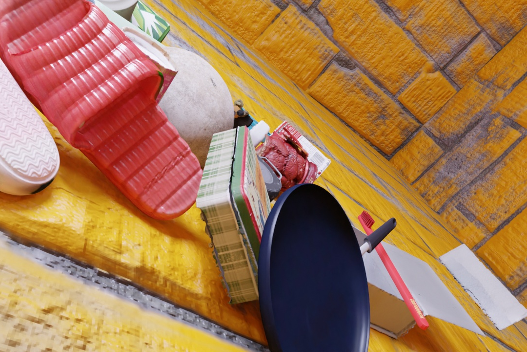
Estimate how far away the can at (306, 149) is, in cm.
85.7
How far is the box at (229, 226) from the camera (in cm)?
46.9
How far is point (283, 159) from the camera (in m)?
0.698
